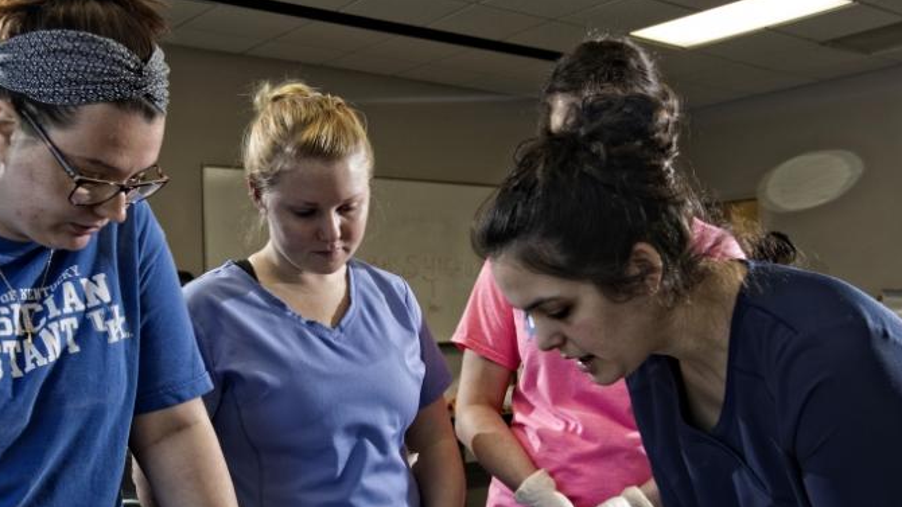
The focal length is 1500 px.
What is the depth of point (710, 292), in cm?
151.5
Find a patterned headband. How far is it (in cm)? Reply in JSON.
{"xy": [77, 69], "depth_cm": 153.6}
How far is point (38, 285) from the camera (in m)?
1.623
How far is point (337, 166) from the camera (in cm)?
196.2
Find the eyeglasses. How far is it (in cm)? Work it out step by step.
Position in the image: (98, 184)
Edges: (19, 112), (148, 198)
Span in the image = sqrt((148 - 19)^2 + (198 - 112)^2) = 155 px
Actual span: about 16.5 cm
Distance from the camera = focal length * actual span / span in the image = 1500 * 16.5 / 155 = 159.7 cm
